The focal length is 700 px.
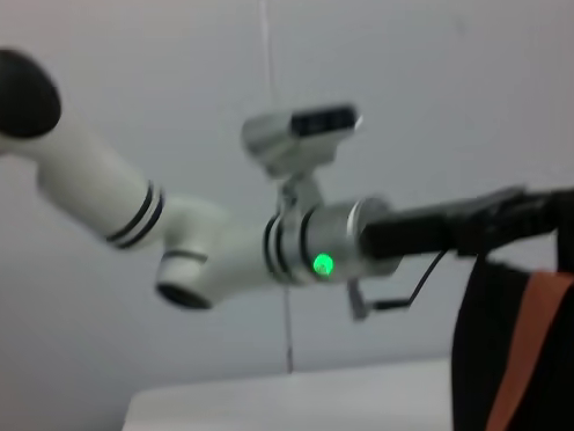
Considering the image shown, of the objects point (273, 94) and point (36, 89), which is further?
point (273, 94)

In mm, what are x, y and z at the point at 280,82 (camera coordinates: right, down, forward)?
(-7, -151, 800)

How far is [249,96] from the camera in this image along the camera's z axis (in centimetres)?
79.9

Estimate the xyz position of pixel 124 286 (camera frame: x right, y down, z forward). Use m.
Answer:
(-0.190, 0.083, 0.824)

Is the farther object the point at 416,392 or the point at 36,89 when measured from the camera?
the point at 416,392

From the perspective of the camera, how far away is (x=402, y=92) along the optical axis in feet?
2.681

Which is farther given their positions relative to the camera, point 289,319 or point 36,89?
point 289,319

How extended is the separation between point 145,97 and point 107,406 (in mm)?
367

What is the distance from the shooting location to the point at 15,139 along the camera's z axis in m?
0.455

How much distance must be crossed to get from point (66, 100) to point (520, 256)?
566 millimetres

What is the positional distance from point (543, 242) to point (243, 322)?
383mm

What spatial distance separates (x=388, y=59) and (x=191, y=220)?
369 millimetres

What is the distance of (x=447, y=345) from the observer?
87.2cm

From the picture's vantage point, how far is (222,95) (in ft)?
2.610

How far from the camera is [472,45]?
819 mm

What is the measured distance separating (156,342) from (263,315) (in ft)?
0.426

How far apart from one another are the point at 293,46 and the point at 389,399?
40.7cm

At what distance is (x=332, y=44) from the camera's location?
80.1 centimetres

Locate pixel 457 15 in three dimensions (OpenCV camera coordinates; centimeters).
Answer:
(19.7, -23.1, 81.3)

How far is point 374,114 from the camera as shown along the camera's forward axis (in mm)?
817

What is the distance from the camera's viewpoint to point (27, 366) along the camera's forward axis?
2.714 feet
